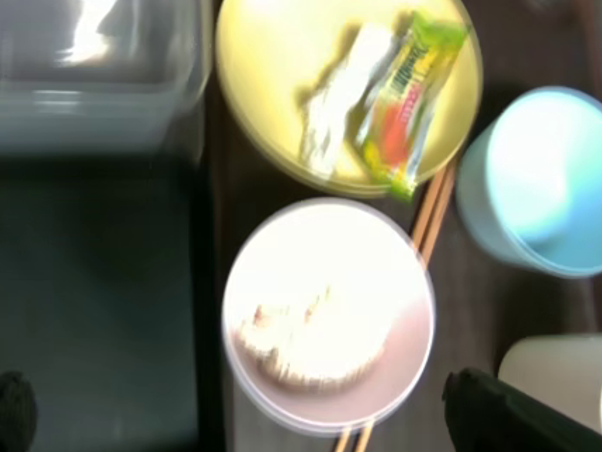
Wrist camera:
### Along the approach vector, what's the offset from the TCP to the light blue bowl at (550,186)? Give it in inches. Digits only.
9.7

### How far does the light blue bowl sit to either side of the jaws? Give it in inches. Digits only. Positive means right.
9.1

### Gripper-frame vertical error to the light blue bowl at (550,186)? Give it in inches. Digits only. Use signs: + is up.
-1.8

